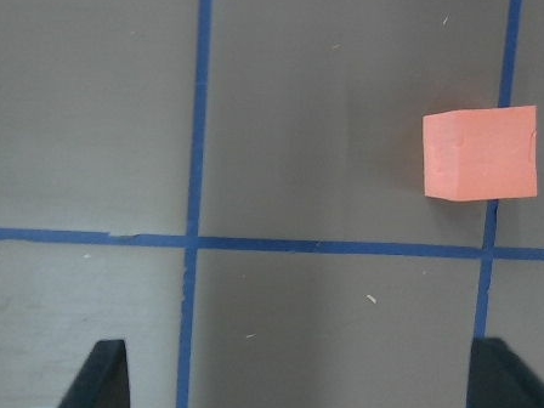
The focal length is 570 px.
up or down in the cam view to aim at the orange block at (480,149) Up.
How far ahead along the tool axis is the orange block at (480,149) from the TCP, in centimeters? A rough figure will do. 25 centimetres.
Would you say the orange block at (480,149) is left or right of the gripper? Right.
